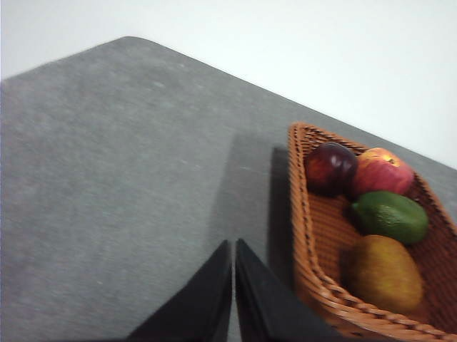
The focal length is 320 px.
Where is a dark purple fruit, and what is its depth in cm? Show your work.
Location: (330, 169)
Edge pixels: (331, 142), (331, 196)
Apparent size = 196 - 142 = 54 px
True size ≈ 6.5 cm
Distance = focal length · true size / apparent size = 320 · 6.5 / 54 = 38.5 cm
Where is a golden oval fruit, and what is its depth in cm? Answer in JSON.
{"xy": [385, 273], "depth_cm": 25.6}
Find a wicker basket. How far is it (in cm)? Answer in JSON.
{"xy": [307, 243], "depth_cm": 23.8}
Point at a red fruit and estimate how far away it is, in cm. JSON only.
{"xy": [380, 173], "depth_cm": 37.6}
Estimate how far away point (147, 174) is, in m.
0.328
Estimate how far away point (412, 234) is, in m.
0.342
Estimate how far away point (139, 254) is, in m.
0.249
